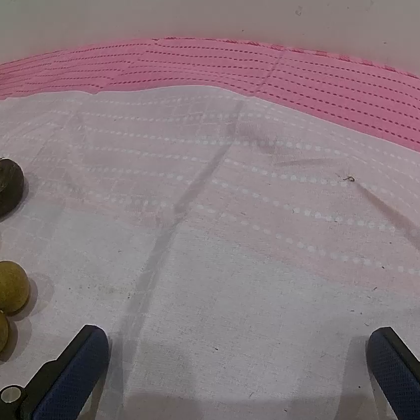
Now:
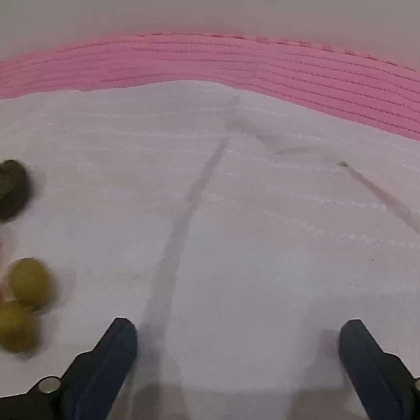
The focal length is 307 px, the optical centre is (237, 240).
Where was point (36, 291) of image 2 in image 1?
[10, 297]
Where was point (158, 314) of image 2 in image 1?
[133, 328]
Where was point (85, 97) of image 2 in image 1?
[91, 99]
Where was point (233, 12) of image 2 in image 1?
[249, 18]
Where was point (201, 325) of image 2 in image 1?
[174, 348]
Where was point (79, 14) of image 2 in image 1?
[95, 17]
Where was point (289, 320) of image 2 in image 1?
[273, 351]
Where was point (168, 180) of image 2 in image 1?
[161, 188]
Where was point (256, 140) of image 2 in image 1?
[258, 149]
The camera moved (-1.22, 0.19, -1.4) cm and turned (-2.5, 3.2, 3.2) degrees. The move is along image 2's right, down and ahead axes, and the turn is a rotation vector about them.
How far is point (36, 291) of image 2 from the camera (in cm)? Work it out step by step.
In image 1: (10, 297)
Lens distortion: too large to triangulate
Estimated depth ≈ 11.1 cm
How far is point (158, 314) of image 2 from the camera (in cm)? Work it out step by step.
In image 1: (133, 328)
Lens distortion: too large to triangulate
Estimated depth ≈ 12.3 cm
